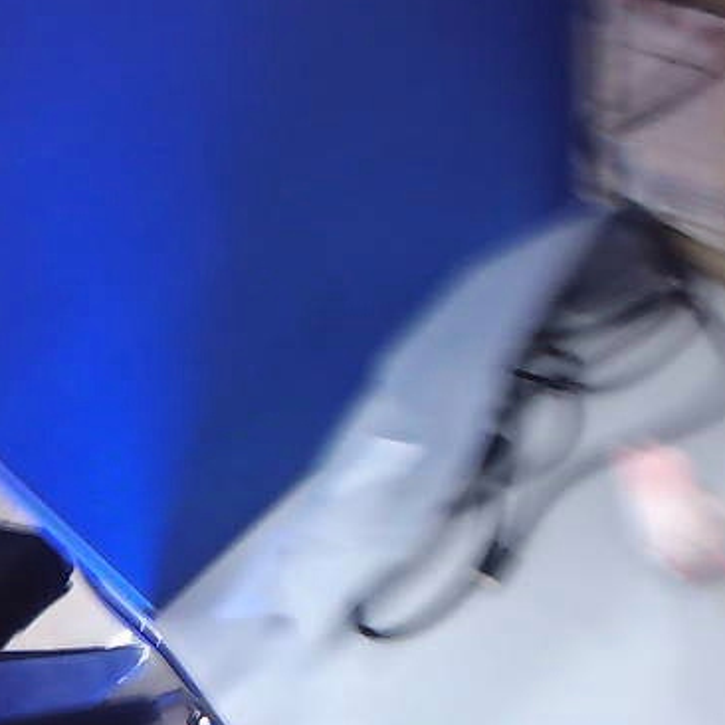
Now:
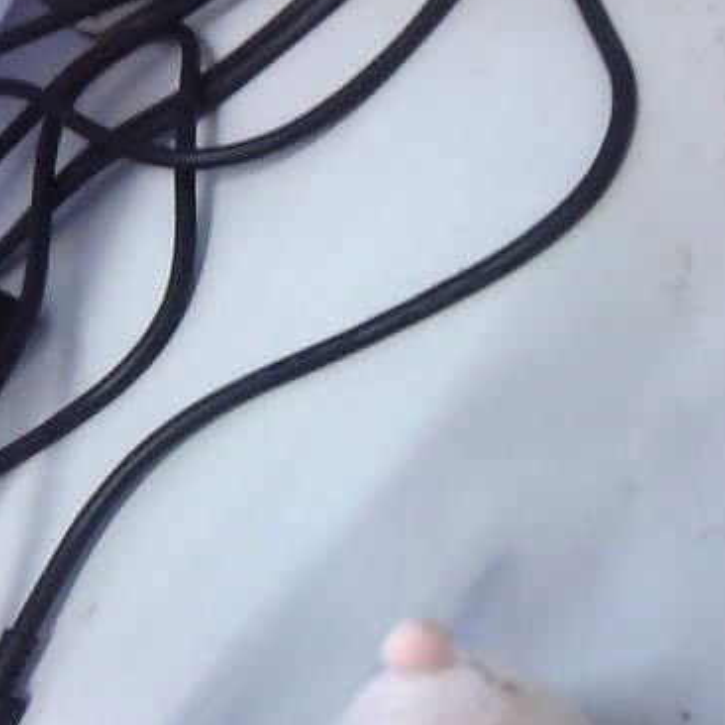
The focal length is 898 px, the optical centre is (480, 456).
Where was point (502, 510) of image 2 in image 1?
[707, 488]
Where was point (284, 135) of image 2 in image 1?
[614, 383]
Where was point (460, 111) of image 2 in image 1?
[689, 379]
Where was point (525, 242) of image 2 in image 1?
[715, 416]
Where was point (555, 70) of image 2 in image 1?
out of view
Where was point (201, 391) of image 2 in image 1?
[585, 465]
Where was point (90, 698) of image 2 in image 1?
[547, 555]
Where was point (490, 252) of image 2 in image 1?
[701, 420]
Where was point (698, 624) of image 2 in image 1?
out of view
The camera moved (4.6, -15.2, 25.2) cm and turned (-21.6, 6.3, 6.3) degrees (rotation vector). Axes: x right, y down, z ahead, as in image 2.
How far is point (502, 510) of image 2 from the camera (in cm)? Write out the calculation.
Match in image 1: (707, 488)
Lens distortion: small
Corrected for the turn = (707, 488) rotated by (21.6, -6.3, -6.3) degrees = (597, 119)
Parallax in y = 119 - 510 = -391 px
Pixels from centre = 119 - 456 = -337 px
Depth = (focal length * move down - pixels from centre * move ahead) / parallax = (898 * (-15.2) - (-337) * 25.2) / (-391) = (-13649.6 - (-8492.4)) / (-391) = -5157.2 / (-391) = 13.2 cm
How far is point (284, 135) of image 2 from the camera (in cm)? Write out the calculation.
Match in image 1: (614, 383)
Lens distortion: small
Corrected for the turn = (614, 383) rotated by (21.6, -6.3, -6.3) degrees = (493, 6)
Parallax in x = 493 - 284 = 209 px
Pixels from centre = 493 - 480 = 13 px
Depth = (focal length * move right - pixels from centre * move ahead) / parallax = (898 * 4.6 - 13 * 25.2) / 209 = (4130.8 - 327.6) / 209 = 3803.2 / 209 = 18.2 cm
